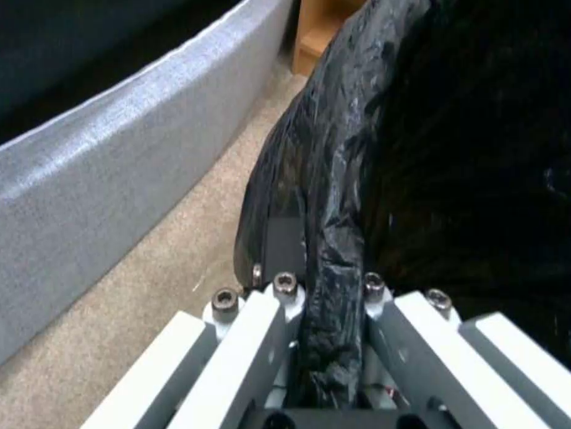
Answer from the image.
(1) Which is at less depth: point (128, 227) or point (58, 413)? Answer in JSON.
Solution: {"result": "point (58, 413)"}
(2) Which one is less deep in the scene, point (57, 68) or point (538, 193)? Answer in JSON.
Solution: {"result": "point (538, 193)"}
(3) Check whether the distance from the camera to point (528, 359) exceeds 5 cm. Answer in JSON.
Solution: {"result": true}
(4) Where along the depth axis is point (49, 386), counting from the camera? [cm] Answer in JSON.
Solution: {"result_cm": 35.3}
